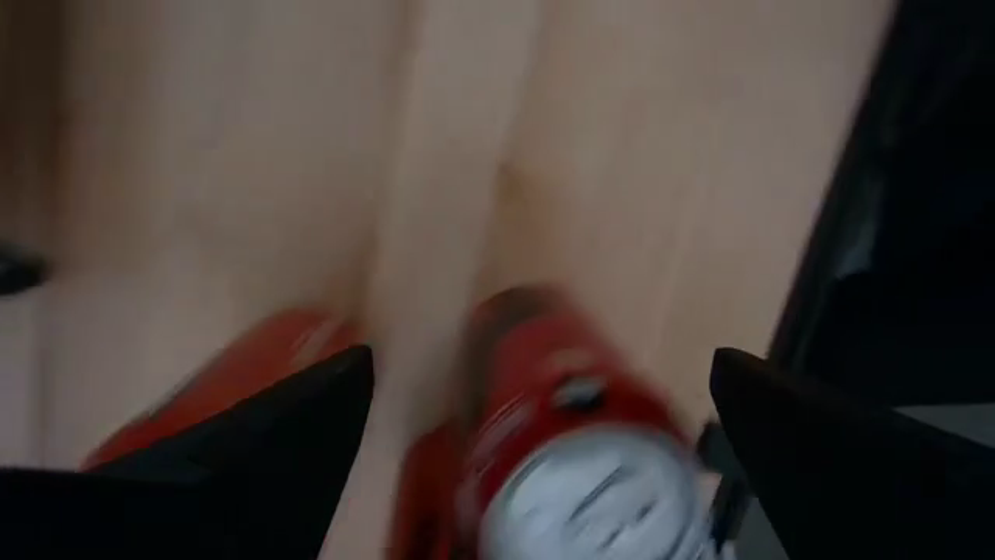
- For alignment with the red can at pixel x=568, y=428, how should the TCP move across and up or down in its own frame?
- 6 millimeters right, then 20 millimeters down
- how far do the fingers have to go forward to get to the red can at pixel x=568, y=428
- About 7 millimeters
